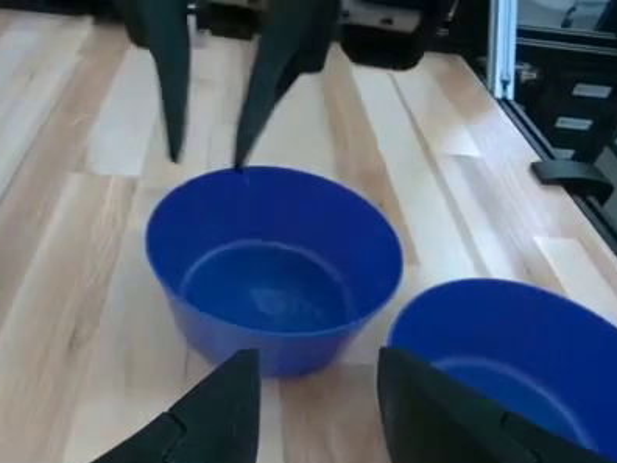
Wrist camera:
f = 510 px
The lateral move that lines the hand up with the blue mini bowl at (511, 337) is 103 mm to the right.
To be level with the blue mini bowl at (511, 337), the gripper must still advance 124 mm.
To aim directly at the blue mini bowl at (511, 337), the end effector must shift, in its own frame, down.
